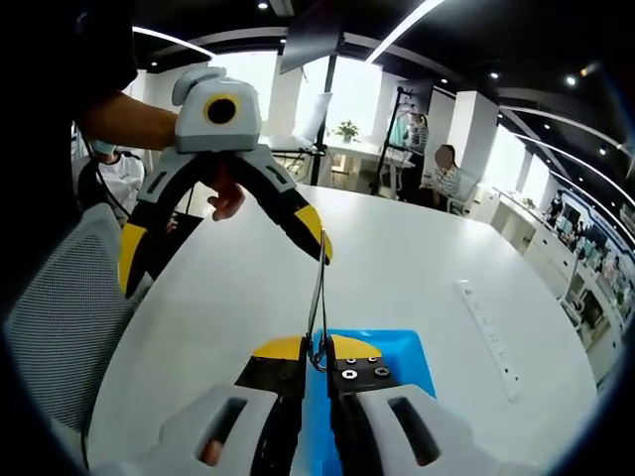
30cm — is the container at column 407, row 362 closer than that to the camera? Yes.
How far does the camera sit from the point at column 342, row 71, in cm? 295.5cm.
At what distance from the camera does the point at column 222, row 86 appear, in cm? 11.5cm.
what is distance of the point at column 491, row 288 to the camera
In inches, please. 15.2in.
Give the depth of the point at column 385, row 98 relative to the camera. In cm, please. 320.0cm.
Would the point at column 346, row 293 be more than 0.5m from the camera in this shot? No.
